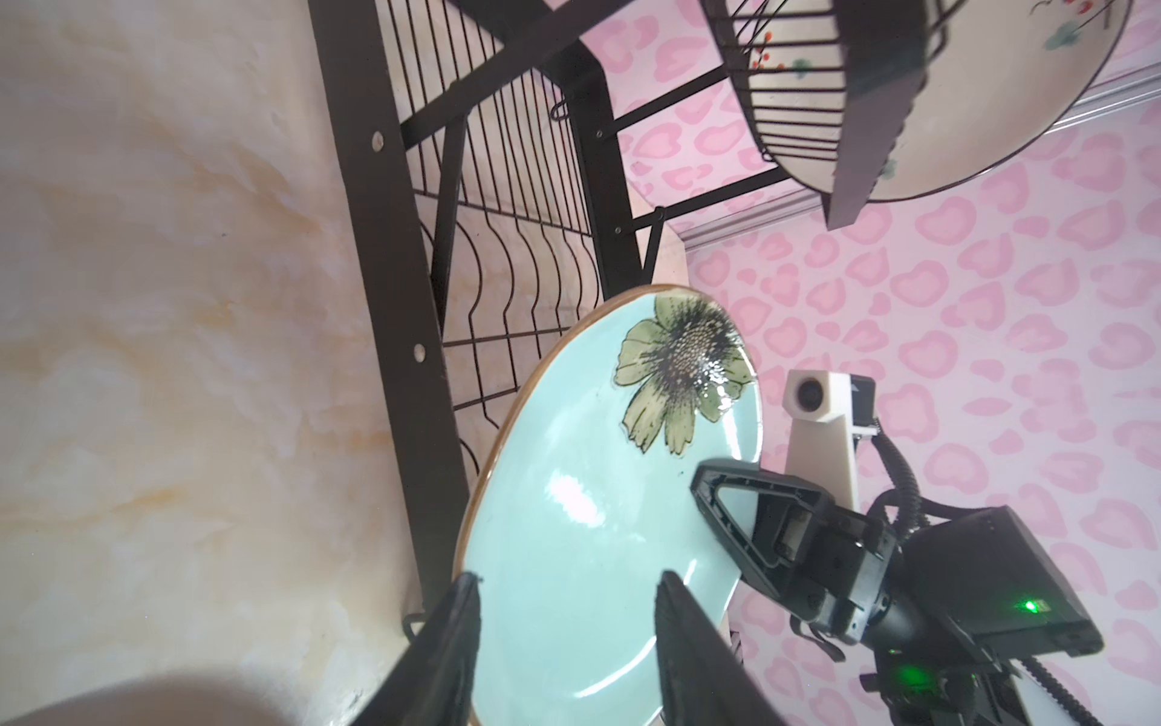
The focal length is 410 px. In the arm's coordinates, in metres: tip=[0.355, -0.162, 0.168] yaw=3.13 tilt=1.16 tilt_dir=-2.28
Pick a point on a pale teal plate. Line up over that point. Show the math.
Pale teal plate: pixel (638, 399)
Going straight down, the gripper lands at: (261, 556)
Error right in the image ≈ 0.078 m
Error up in the image ≈ 0.061 m
Image right, in the arm's axes = (cos(yaw), sin(yaw)) = (cos(3.13), sin(3.13)) = (-1.000, 0.012)
Image up, in the arm's axes = (-sin(yaw), cos(yaw)) = (-0.012, -1.000)
Move = error right * image right + error up * image up = 0.078 * (-1.000, 0.012) + 0.061 * (-0.012, -1.000) = (-0.079, -0.060) m
New position = tip + move = (0.355, -0.162) + (-0.079, -0.060) = (0.276, -0.222) m
Length of the move = sqrt((-0.079)^2 + (-0.060)^2) = 0.099 m
Lined up already (within 0.02 m)? 0.099 >= 0.02, so no
